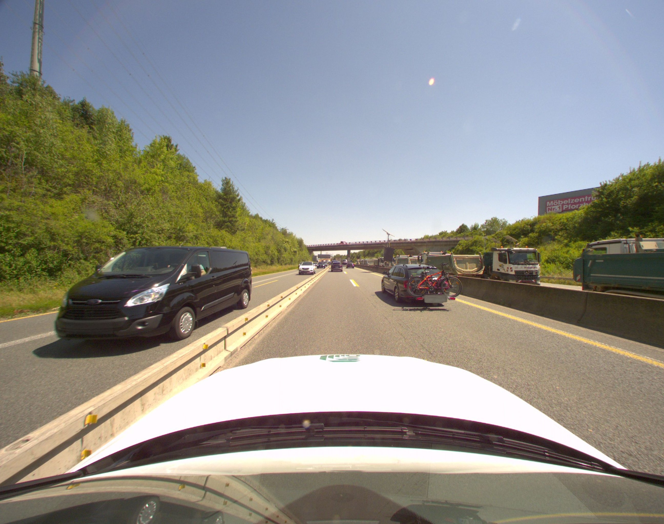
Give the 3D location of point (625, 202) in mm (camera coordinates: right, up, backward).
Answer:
(38433, 7612, -33071)

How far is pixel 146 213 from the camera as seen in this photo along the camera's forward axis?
1860 centimetres

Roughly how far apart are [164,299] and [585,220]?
4985 cm

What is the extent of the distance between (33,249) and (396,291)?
1543 cm

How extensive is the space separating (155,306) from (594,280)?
1419 centimetres

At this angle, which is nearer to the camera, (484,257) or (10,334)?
(10,334)

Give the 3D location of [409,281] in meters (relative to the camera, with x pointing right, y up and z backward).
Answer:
(2.39, -0.68, -8.19)

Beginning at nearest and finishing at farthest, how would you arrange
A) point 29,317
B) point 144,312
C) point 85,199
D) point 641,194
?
point 144,312
point 29,317
point 85,199
point 641,194

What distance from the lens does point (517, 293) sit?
8328mm

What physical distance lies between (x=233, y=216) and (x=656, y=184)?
5262cm

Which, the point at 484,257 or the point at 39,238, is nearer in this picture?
the point at 39,238

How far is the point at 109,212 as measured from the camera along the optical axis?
616 inches

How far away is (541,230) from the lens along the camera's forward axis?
45.3 meters

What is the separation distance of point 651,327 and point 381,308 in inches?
224

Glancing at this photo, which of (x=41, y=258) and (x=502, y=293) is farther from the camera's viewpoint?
(x=41, y=258)

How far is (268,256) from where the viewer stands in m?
47.2

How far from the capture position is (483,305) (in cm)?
857

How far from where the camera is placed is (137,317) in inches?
201

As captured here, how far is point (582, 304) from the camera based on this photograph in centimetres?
608

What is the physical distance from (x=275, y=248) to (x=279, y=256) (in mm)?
7569

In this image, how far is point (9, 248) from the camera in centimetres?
961

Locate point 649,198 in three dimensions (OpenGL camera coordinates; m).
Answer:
(36.17, 7.13, -28.76)

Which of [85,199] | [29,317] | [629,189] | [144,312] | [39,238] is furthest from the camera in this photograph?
[629,189]
